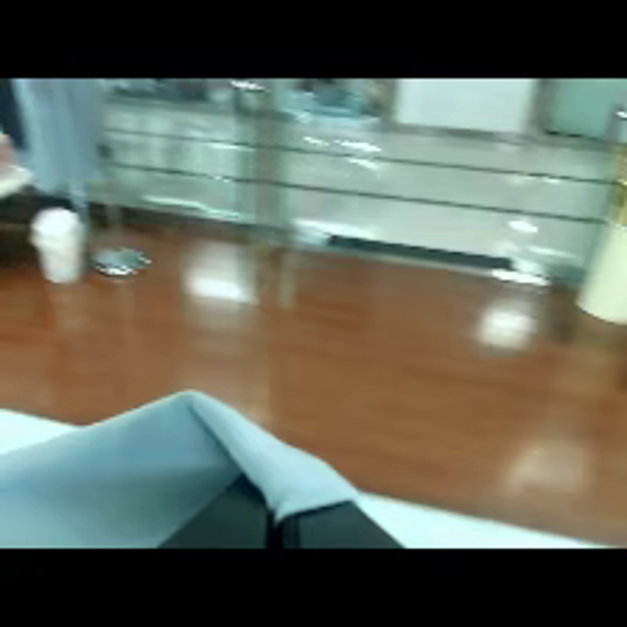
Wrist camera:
Operator: Checking: how far is the point at (345, 527) from my camera right now (centimeters)? Number only.
Robot: 14.0
